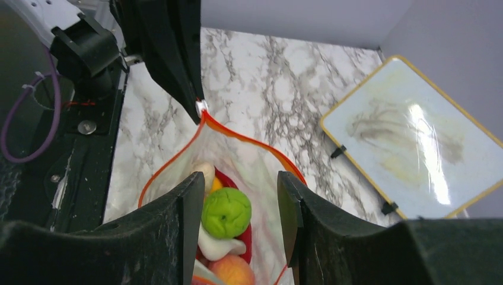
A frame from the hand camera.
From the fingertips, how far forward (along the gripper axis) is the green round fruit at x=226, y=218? around 5.1 centimetres
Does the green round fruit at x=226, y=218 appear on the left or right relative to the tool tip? left
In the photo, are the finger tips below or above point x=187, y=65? below
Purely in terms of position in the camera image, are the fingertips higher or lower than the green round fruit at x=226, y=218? higher
